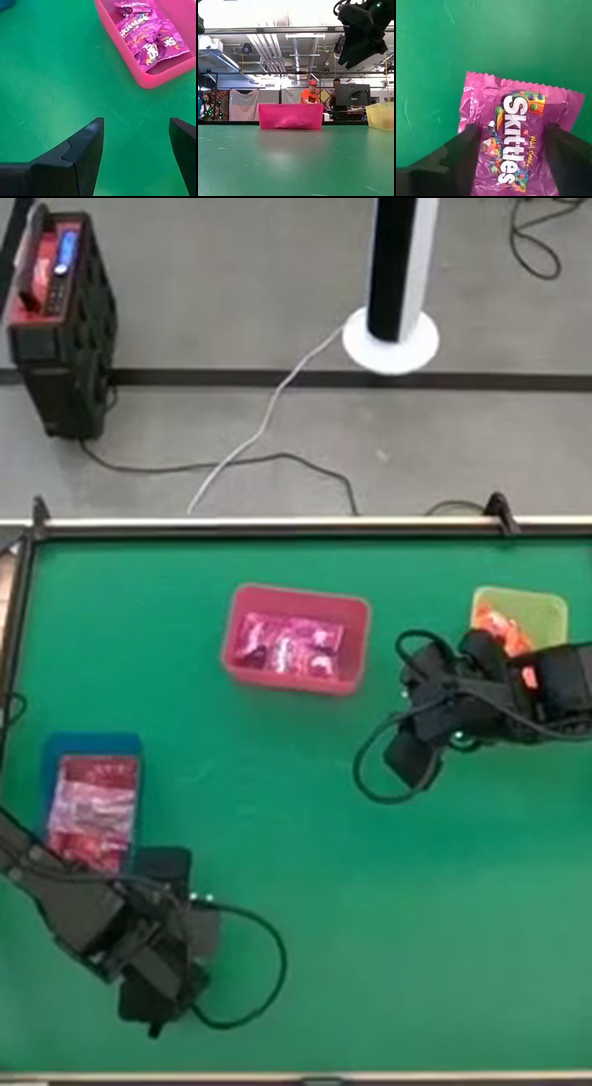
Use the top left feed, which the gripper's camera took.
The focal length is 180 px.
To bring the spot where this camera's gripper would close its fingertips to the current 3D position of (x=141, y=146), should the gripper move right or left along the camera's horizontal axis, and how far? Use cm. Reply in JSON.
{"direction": "right", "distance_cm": 3.5}

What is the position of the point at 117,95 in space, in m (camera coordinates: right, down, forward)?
(0.031, -0.004, 0.271)

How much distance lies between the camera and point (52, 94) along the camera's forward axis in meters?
0.283

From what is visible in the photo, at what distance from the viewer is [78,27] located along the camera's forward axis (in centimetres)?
32.2

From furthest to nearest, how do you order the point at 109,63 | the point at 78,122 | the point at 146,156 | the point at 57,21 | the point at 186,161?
1. the point at 57,21
2. the point at 109,63
3. the point at 78,122
4. the point at 146,156
5. the point at 186,161

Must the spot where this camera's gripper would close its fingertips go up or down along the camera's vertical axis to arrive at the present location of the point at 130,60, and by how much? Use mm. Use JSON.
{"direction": "up", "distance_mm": 68}

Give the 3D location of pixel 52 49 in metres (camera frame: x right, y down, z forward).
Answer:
(-0.075, -0.081, 0.311)

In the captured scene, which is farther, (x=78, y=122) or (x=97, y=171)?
(x=78, y=122)

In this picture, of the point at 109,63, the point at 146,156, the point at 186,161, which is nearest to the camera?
the point at 186,161

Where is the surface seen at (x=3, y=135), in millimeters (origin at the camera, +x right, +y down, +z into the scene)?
(-133, 53, 272)

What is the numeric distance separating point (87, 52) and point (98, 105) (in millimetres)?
95

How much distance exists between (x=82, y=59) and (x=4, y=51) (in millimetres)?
132

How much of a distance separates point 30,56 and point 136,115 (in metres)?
0.200

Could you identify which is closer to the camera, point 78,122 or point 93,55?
point 78,122

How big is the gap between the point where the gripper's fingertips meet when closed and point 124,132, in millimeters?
149

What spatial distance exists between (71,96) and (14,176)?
0.245 metres

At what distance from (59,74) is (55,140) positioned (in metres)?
0.102

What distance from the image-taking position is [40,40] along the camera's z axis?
1.050ft

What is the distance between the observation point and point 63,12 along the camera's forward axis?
0.336m

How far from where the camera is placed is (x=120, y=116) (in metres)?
0.260

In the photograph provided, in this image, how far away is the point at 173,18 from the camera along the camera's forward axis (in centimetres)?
28.6

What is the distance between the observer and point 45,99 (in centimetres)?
28.2

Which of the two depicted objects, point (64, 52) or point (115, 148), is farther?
point (64, 52)

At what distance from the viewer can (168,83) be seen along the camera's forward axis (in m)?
0.268

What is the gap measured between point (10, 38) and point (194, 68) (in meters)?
0.318

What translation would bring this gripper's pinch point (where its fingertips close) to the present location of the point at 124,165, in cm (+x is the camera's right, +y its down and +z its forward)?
(0.9, 7.4, 13.1)

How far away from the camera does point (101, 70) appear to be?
0.946ft
